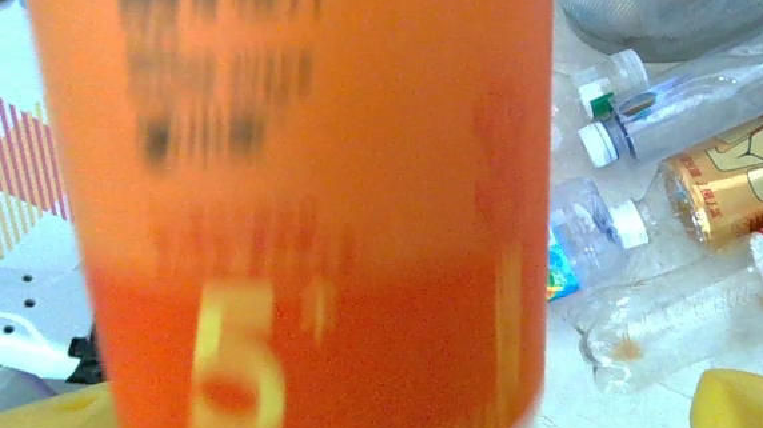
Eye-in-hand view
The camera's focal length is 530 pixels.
Q: The gold-labelled bottle at (754, 179) would vanish from the frame earliest under a pan in which direction, left or right?
A: left
Q: Assuming grippers parked at each side edge of the image and the closer one picks things up, will the right gripper pick up the gold-labelled bottle at (754, 179)?
A: yes
